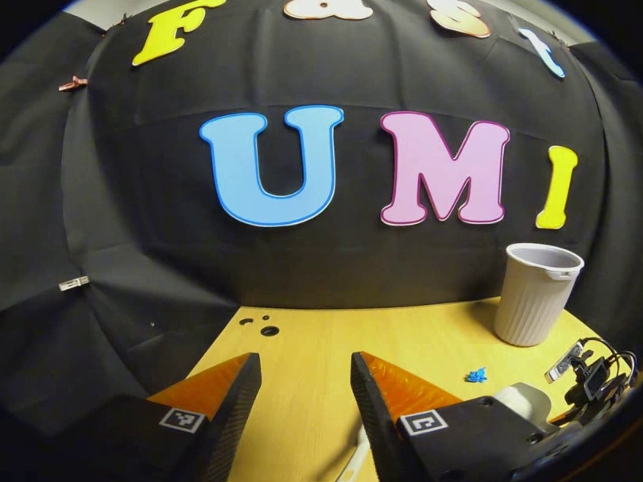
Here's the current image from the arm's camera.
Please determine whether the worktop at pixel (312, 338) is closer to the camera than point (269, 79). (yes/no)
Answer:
No
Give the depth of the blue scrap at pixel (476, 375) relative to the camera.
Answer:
38.7 centimetres
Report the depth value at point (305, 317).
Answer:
67.4 centimetres
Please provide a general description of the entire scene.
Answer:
A gripper with two black and orange fingers faces a light wooden table set against black fabric. Large colourful letters are attached to the fabric, including a blue U, a pink M and a yellow I. A pale bin, a small blue item and some electronics with cables are on the right side.
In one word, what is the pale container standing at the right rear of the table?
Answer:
Bin
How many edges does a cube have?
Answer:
Twelve edges
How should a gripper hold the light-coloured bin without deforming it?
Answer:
Grip the rim gently.
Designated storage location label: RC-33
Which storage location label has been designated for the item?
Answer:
RC-33
